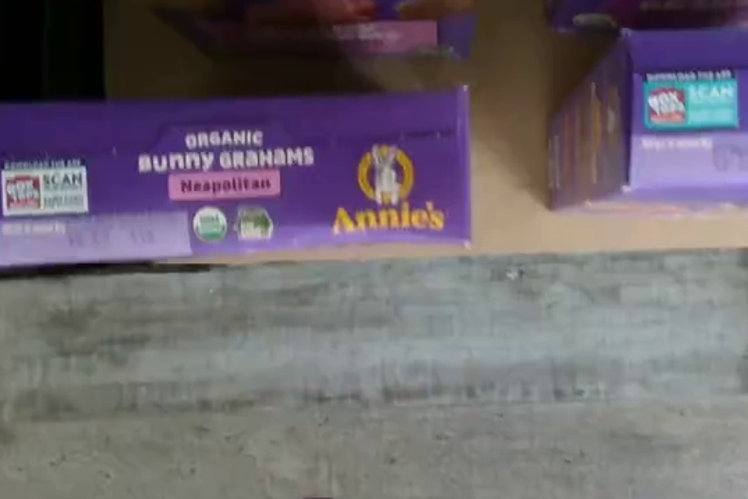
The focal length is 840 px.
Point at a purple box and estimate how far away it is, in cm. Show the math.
Location: (99, 181)
Edges: (227, 101), (233, 252)
Size in pixels = √((233 − 227)² + (252 − 101)²) = 151 px
Real size ≈ 4.3 cm
Distance = focal length × real size / size in pixels = 840 × 4.3 / 151 = 23.9 cm
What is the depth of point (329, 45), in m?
0.404
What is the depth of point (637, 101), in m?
0.231
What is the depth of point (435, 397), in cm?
49.6
